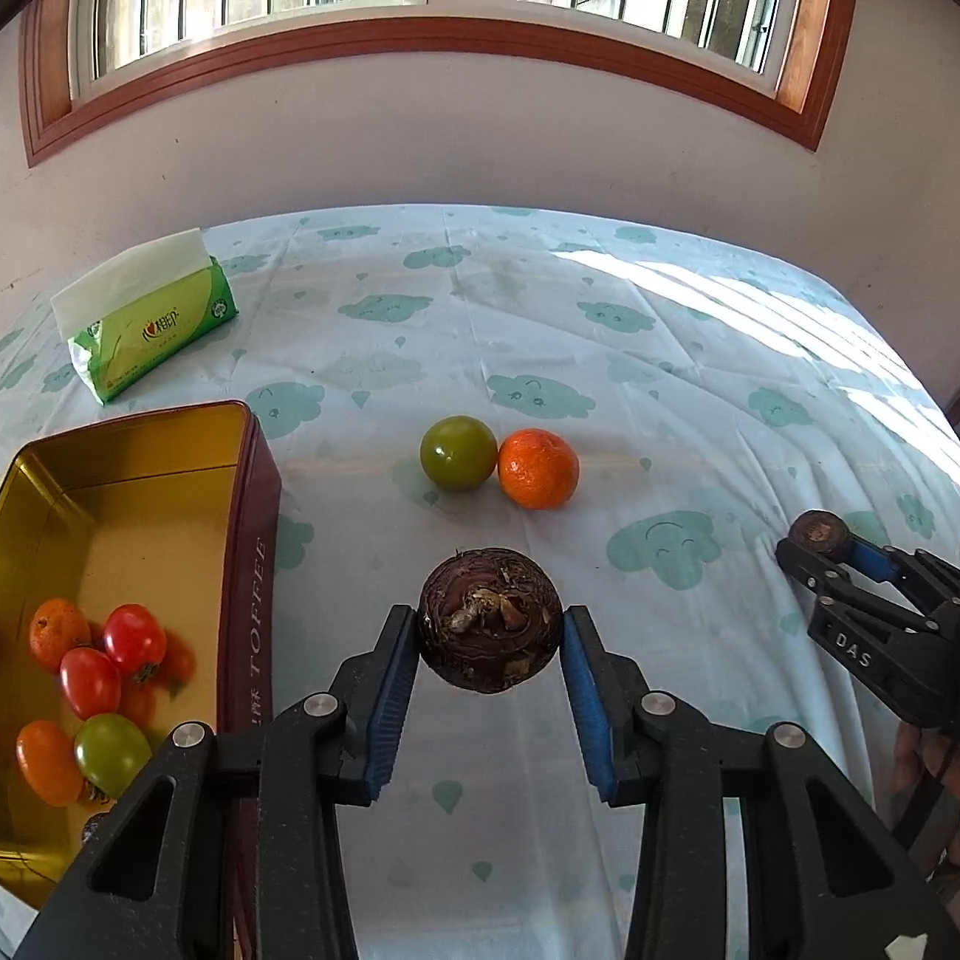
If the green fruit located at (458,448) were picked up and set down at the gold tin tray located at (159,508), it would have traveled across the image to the left.
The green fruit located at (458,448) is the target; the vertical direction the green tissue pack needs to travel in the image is down.
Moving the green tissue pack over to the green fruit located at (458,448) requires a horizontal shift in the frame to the right.
